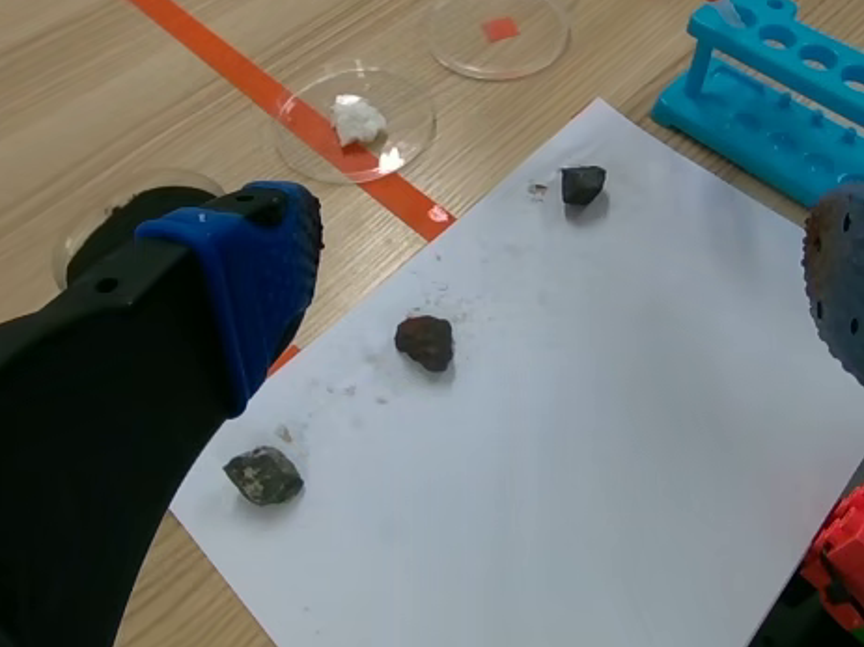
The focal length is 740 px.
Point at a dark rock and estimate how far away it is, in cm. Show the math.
Pixel: (264, 474)
Edges: (242, 454), (289, 500)
Size in the image = √((289 - 242)² + (500 - 454)²) = 66 px
True size ≈ 2.7 cm
Depth = focal length × true size / size in the image = 740 × 2.7 / 66 = 30.3 cm
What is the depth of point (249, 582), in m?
0.275
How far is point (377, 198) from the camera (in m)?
0.389
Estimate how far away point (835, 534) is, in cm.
29.3
